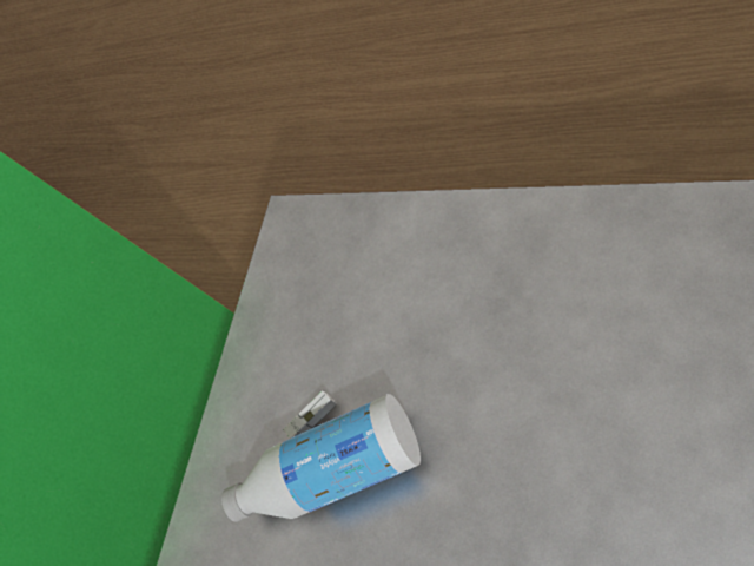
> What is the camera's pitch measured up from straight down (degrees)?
35 degrees.
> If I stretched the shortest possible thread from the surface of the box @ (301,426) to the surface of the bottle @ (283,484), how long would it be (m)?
0.013 m.
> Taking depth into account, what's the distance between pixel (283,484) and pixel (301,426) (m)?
0.076 m.
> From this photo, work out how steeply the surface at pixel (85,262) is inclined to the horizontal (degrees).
90 degrees.
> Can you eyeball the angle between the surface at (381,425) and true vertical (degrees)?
88 degrees.
